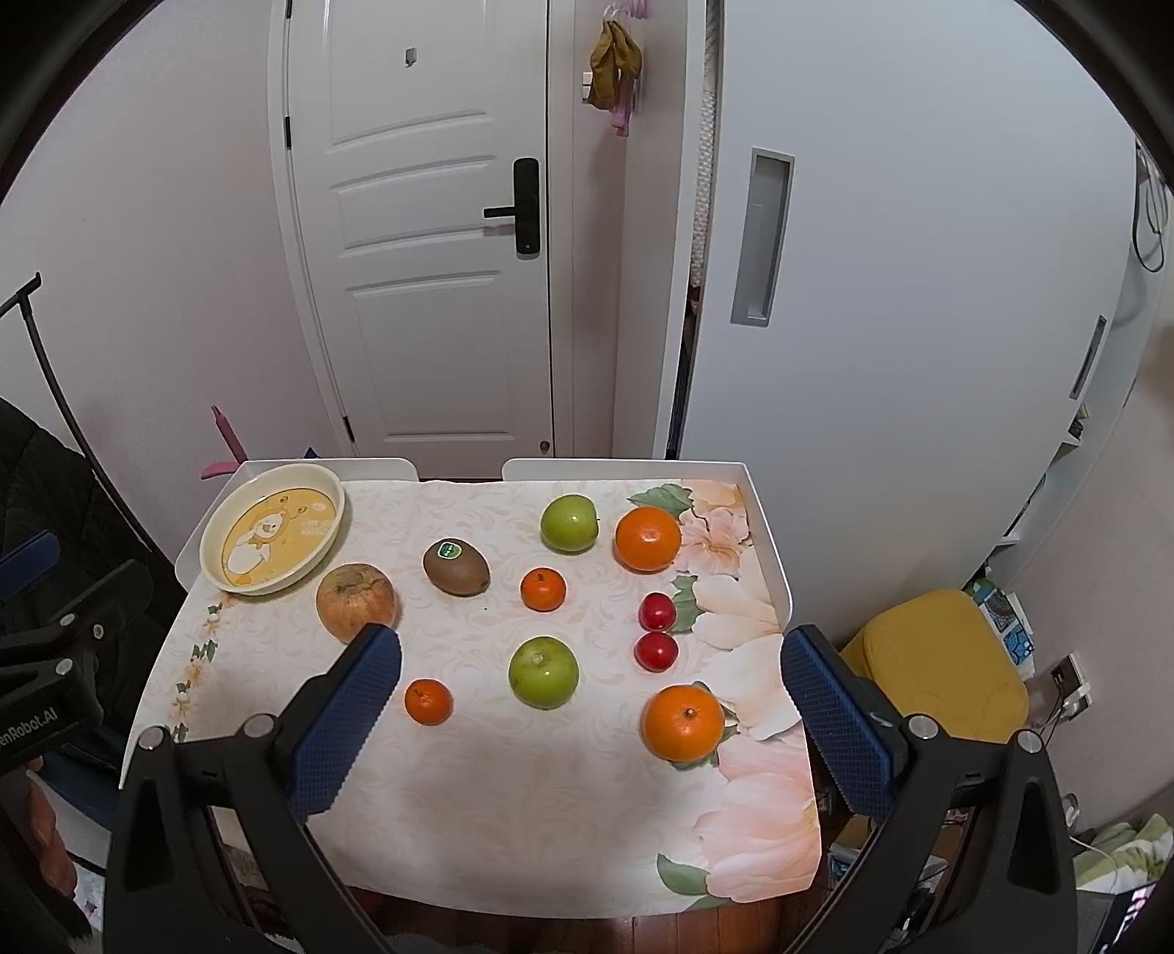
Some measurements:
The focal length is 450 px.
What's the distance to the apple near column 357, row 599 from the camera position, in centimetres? 31.7
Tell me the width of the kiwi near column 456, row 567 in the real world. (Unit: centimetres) 6.4
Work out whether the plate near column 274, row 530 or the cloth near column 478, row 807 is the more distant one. plate
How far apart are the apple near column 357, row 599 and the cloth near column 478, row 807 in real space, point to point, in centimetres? 18.3
